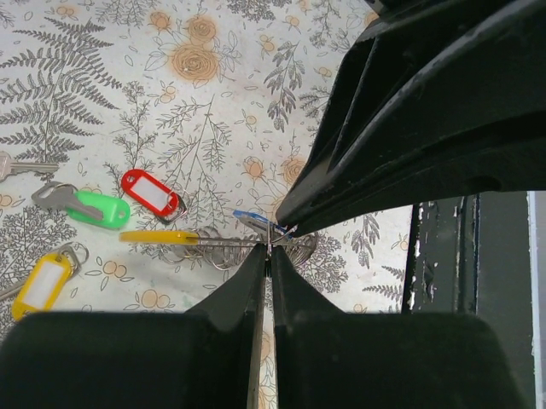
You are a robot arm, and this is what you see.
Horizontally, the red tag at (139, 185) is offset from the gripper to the left.
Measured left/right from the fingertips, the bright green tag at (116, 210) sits 11.1 cm left.
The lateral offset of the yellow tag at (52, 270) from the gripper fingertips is 14.7 cm left.
